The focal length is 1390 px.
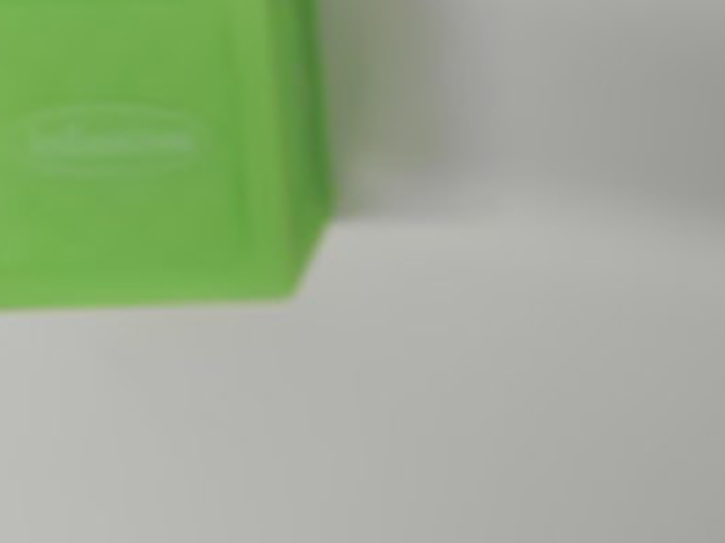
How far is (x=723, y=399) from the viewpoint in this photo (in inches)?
10.93

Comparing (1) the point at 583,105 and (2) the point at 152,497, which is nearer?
(1) the point at 583,105

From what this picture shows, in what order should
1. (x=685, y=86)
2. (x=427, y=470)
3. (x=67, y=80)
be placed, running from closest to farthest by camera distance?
1. (x=67, y=80)
2. (x=685, y=86)
3. (x=427, y=470)

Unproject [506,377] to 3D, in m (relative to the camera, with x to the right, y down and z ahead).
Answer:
(0.029, 0.022, 0.281)

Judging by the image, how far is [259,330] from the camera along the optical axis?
28.4 cm

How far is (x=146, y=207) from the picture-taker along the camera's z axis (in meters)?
0.224

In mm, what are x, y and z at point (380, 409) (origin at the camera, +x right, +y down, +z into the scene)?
(4, 29, 286)

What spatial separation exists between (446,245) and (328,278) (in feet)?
0.081

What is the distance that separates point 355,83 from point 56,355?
83mm

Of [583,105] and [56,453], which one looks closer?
[583,105]

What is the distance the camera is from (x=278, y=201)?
223mm

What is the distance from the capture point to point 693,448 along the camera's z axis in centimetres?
28.1

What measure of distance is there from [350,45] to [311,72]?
12mm

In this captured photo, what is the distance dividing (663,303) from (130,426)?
11.2cm

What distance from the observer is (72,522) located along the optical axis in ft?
0.984

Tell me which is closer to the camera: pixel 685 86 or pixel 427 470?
pixel 685 86

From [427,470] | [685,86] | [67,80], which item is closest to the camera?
[67,80]

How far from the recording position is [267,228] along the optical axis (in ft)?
0.735

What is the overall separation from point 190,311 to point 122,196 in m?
0.065

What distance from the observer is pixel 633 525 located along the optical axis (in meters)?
0.287

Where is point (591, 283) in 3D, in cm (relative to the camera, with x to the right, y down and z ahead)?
(4.6, 0.2, 27.5)

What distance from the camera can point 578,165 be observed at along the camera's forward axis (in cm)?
26.9

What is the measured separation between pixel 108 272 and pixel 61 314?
0.066 meters
